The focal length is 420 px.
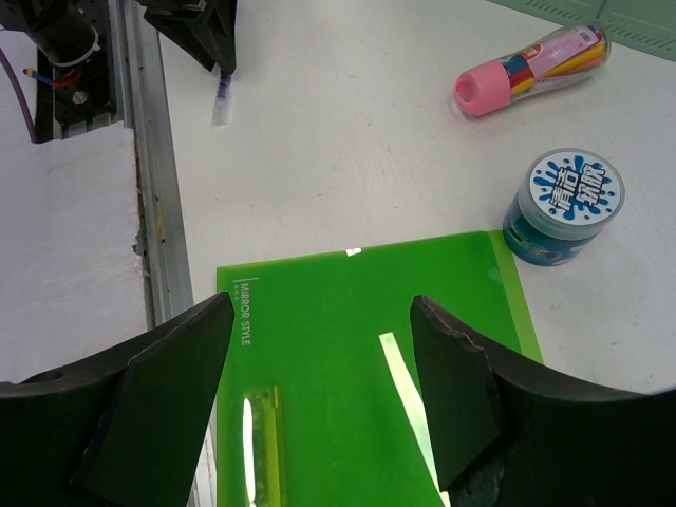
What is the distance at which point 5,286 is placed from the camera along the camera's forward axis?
15.73 inches

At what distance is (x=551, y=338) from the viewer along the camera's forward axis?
12.22 inches

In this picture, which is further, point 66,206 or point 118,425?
point 66,206

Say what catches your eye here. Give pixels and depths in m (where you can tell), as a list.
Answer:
- blue tub [563, 206]: 0.275 m
- green folder [359, 317]: 0.335 m
- clear tube [540, 69]

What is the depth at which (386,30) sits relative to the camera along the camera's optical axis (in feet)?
1.483

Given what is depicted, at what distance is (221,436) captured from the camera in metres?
0.312

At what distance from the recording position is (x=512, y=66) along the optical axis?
1.183 feet

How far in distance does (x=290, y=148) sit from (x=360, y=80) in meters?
0.106

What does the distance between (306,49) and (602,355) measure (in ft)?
1.355

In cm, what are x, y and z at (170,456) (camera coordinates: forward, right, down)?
(9.8, -4.0, 4.7)

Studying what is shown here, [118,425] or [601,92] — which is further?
[601,92]

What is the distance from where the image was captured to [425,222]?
1.184 feet

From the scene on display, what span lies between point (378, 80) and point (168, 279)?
0.949 feet

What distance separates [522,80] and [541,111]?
0.134 ft

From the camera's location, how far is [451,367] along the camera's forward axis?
102mm

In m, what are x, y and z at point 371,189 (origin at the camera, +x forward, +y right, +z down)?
(0.381, 0.030, -0.064)

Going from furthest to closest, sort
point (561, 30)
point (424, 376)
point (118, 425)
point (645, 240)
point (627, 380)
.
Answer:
point (561, 30) → point (645, 240) → point (627, 380) → point (424, 376) → point (118, 425)

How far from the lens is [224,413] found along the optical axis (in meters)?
0.318
